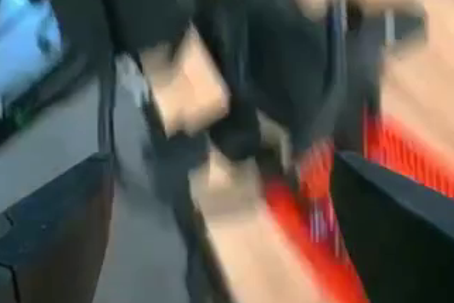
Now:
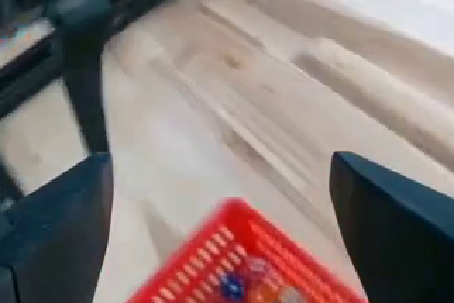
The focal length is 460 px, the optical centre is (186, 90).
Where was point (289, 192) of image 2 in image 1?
[414, 99]
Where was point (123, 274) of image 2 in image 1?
hidden
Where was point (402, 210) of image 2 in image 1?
on the gripper
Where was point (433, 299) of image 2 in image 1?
on the gripper
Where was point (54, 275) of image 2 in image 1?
on the gripper
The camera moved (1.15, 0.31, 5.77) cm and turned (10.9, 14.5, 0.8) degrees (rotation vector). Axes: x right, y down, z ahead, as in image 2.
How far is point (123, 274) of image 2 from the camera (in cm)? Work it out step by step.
Same point in image 1: hidden, so can't triangulate
Depth ≈ 37.5 cm
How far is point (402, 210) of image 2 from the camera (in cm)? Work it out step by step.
Same point in image 1: it moves with the camera, so can't triangulate
Depth ≈ 7.6 cm
